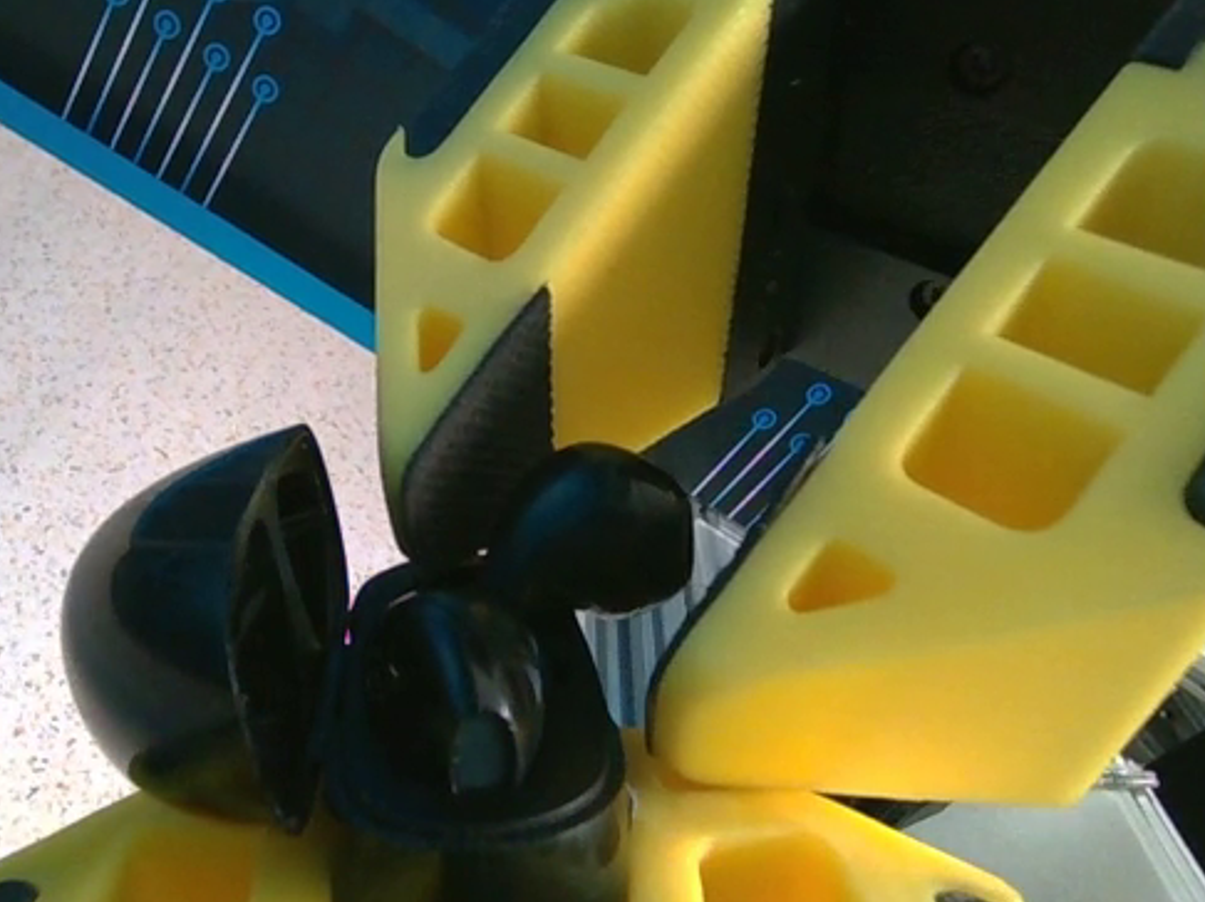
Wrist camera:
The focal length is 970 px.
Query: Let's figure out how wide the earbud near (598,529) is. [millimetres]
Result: 16 millimeters
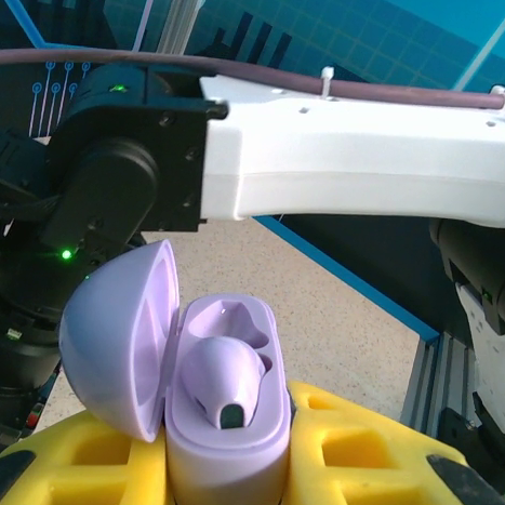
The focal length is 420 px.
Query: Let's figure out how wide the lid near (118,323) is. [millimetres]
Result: 19 millimeters
